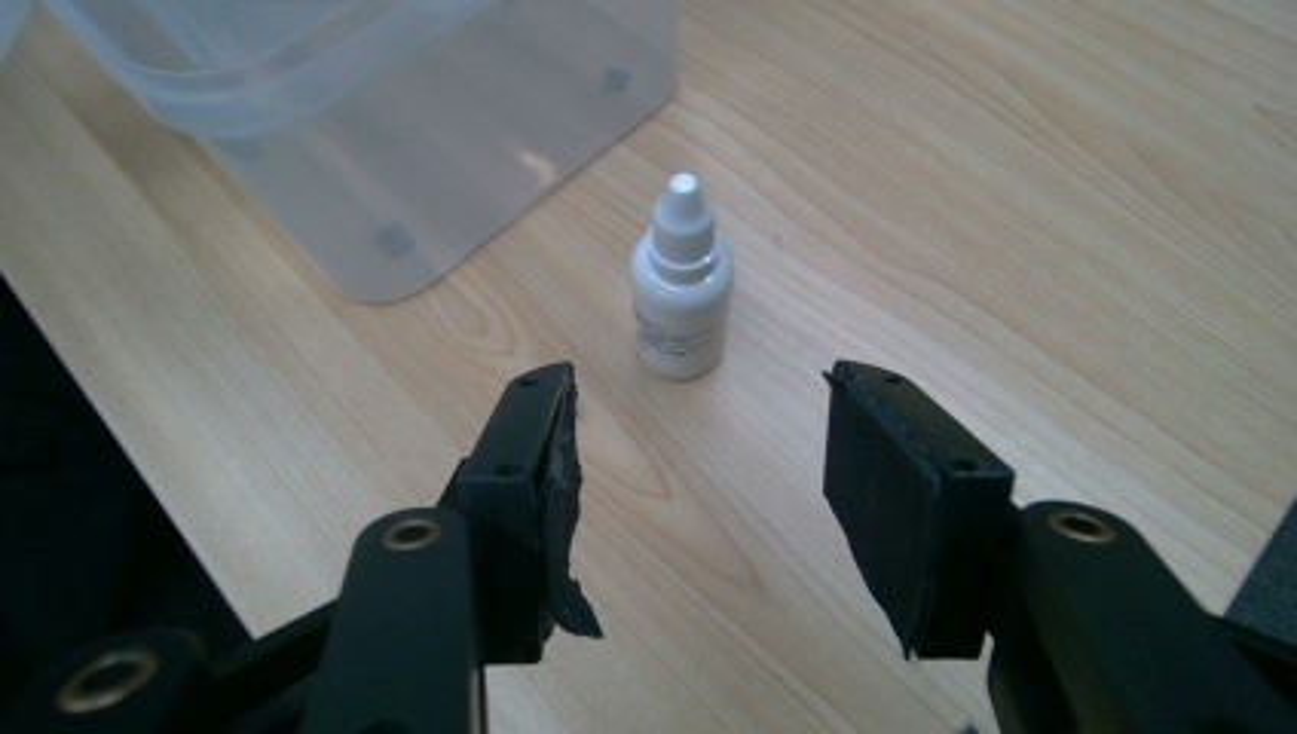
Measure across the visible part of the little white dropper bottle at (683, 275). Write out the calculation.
Real span ≈ 2.9 cm
Endpoints: (631, 275), (732, 275)
Apparent span = 732 - 631 = 101 px
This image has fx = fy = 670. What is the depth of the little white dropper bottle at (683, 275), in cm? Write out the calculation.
Depth = focal length * real span / apparent span = 670 * 2.9 / 101 = 19.2 cm
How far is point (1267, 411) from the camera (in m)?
0.219
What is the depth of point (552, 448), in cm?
8.4
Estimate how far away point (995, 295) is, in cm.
24.2
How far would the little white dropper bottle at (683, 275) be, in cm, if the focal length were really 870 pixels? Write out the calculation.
Depth = focal length * real span / apparent span = 870 * 2.9 / 101 = 25.0 cm
